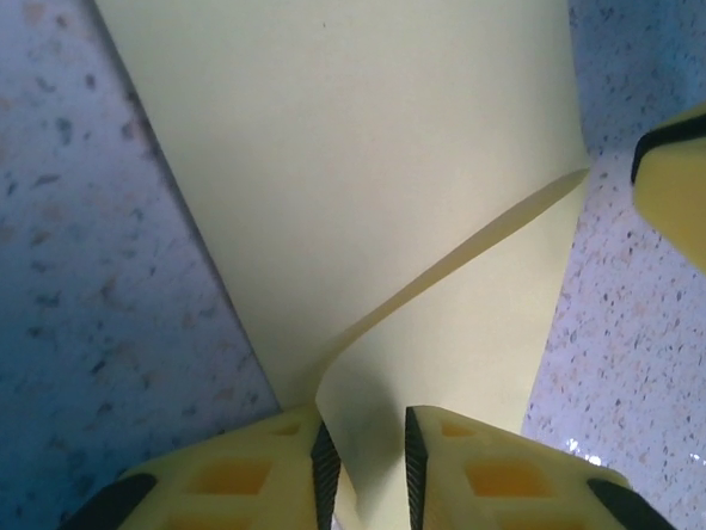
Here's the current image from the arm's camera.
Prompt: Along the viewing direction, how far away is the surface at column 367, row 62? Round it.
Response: 3 inches

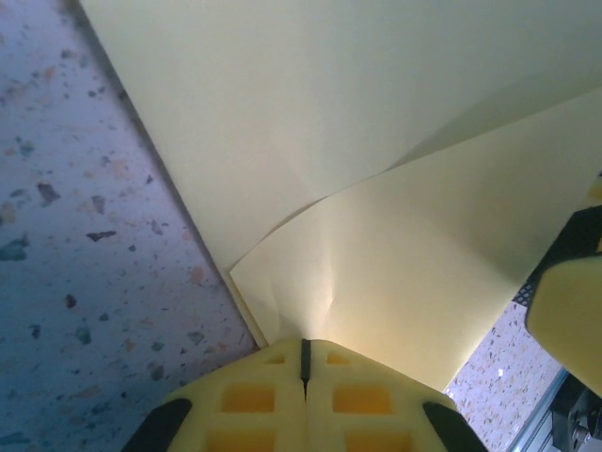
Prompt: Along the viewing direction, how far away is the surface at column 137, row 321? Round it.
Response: 3 inches

